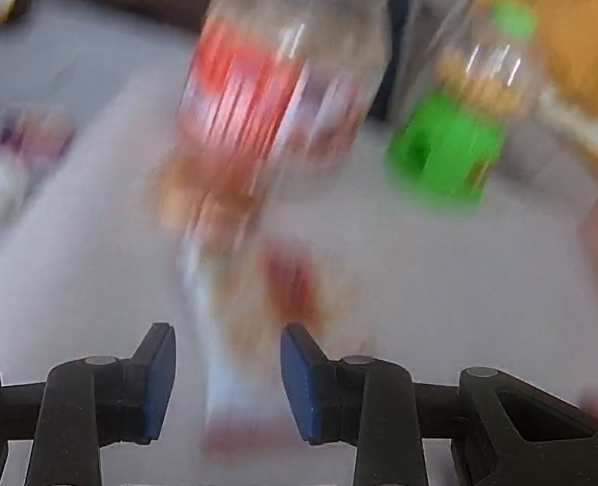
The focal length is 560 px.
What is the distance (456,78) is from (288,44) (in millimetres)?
139

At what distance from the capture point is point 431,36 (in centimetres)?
133.4

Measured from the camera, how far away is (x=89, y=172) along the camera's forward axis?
28.2 cm

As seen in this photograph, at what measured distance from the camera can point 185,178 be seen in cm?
27.9

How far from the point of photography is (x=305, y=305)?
0.785ft

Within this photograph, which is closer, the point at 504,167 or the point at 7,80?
the point at 7,80

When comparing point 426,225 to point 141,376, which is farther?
point 426,225

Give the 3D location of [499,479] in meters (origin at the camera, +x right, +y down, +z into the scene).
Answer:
(0.027, 0.031, 0.067)

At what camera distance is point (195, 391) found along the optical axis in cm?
20.8

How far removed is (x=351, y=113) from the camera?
0.33m

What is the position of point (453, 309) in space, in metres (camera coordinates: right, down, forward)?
(0.088, 0.038, 0.311)

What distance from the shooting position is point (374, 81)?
0.33m

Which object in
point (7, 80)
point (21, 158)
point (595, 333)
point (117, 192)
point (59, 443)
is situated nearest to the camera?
point (59, 443)

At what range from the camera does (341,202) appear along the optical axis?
35.4 centimetres

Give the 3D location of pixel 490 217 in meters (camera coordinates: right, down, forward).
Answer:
(0.149, -0.018, 0.421)

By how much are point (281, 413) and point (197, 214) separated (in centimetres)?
11.0

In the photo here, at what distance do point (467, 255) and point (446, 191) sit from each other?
6.0cm

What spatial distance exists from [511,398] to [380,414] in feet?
0.08

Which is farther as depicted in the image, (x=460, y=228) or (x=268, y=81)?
(x=460, y=228)

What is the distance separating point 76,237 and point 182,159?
0.07m

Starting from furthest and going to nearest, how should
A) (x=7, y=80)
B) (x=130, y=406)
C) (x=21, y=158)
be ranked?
(x=7, y=80)
(x=21, y=158)
(x=130, y=406)

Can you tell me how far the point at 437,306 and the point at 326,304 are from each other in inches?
3.56

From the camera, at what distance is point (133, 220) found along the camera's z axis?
267mm
